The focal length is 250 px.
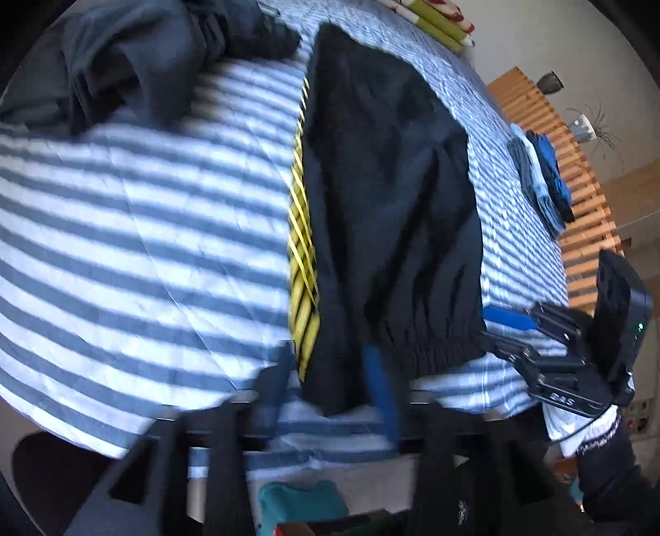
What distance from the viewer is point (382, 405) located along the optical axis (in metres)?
0.09

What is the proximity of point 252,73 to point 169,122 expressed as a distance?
113mm

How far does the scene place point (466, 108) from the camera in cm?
46.1

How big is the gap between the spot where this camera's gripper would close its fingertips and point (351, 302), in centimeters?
4.2

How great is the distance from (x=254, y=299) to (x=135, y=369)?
3.21 inches

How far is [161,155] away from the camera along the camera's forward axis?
0.13 meters

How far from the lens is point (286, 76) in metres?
0.20

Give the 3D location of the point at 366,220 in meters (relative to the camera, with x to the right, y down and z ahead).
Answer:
(0.027, -0.045, 0.185)

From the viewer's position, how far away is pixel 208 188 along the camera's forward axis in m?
0.14

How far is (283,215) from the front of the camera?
162 millimetres

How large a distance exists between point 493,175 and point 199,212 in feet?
1.72

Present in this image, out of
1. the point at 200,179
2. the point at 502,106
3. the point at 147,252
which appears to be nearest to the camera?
the point at 147,252

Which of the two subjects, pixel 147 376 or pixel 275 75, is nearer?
pixel 147 376

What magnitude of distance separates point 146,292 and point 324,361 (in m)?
0.11

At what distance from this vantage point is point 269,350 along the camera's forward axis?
0.14 m

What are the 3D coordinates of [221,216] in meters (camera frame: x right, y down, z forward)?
(-0.067, -0.040, 0.142)

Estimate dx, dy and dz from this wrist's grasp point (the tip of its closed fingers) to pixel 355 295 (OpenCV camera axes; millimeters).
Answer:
(16, -26, 36)

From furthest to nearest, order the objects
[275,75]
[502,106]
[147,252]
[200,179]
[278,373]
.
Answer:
[502,106] > [275,75] > [200,179] > [147,252] > [278,373]

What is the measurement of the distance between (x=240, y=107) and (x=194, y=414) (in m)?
0.21

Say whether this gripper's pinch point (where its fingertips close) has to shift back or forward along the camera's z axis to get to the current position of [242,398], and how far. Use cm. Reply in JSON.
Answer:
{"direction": "back", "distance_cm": 5.3}

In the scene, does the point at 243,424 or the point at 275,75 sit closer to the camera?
the point at 243,424

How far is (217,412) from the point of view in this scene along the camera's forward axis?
6.8 cm

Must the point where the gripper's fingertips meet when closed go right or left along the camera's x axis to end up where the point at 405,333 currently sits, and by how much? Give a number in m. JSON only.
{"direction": "right", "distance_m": 0.055}

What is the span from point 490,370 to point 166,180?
14.39 inches

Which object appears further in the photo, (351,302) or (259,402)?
(351,302)

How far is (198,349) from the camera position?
0.12 m

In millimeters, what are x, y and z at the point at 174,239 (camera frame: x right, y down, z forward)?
(-90, -24, 126)
